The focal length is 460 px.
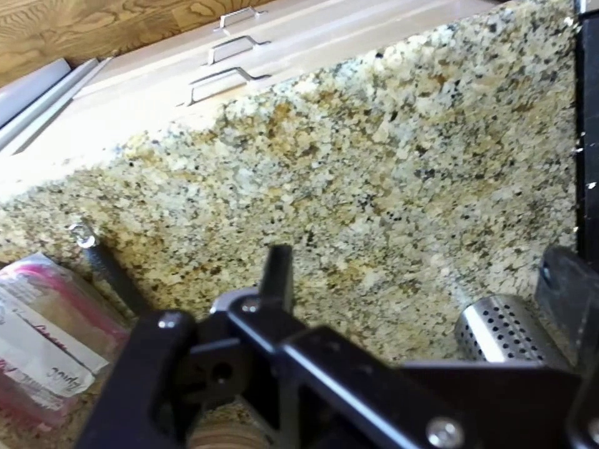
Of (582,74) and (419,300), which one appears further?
(419,300)

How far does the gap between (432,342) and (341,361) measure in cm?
65.6

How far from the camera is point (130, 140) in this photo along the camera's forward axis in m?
0.497

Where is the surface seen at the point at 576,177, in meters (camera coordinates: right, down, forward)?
(0.348, -0.059, 0.552)

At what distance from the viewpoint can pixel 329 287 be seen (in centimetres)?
61.7

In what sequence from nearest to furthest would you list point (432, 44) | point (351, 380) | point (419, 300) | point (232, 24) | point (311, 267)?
point (351, 380), point (432, 44), point (311, 267), point (419, 300), point (232, 24)

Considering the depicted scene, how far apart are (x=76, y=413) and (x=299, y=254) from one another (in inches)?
15.73

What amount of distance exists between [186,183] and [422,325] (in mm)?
397

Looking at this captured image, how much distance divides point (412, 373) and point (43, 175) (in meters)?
0.513

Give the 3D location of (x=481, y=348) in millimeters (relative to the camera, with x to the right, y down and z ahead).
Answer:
(252, 172, 616)

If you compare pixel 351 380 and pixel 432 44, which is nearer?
pixel 351 380

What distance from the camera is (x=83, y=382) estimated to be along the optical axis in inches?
22.59

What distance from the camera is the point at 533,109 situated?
49.9 centimetres

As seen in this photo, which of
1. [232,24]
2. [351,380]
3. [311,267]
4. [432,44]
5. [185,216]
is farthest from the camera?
[232,24]

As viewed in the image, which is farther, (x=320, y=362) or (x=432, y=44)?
(x=432, y=44)

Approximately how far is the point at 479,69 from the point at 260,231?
0.306m

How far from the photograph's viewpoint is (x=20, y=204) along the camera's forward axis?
20.41 inches

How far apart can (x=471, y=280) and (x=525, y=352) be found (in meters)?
0.115

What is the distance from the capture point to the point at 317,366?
87 mm

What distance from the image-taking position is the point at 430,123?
1.641ft

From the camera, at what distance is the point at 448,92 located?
1.582ft

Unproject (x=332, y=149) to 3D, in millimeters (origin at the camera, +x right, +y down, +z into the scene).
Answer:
(38, -84, 509)

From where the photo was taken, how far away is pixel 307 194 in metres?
0.538
